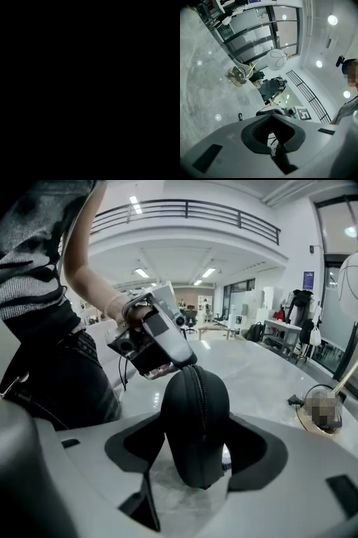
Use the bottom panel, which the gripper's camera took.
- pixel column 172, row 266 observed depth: 10.4 feet
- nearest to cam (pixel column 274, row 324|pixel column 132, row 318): Pixel column 132, row 318
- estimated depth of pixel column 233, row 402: 0.7 feet
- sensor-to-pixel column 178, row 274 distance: 12.8 feet
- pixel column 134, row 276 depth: 11.6 feet
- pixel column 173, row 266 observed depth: 10.3 feet
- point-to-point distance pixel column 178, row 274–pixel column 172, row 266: 2.7 feet
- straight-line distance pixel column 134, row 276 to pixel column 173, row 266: 5.2 feet
